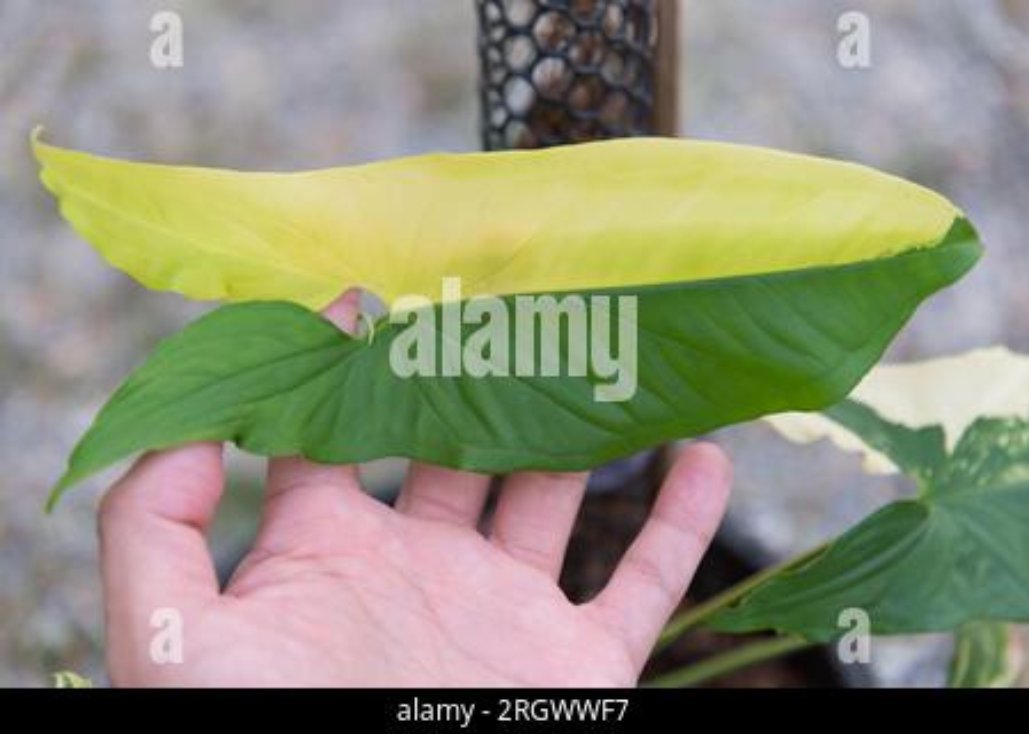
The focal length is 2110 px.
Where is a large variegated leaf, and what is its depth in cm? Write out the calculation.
Position in the image: (505, 230)
Edge pixels: (85, 237), (979, 251)
Size in pixels = sqrt((979 - 85)^2 + (251 - 237)^2) = 894 px
Physical size ≈ 18.5 cm
Depth = focal length * physical size / size in pixels = 2110 * 18.5 / 894 = 43.7 cm
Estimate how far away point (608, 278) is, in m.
0.44
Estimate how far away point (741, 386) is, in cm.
43.4
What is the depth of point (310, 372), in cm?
42.4
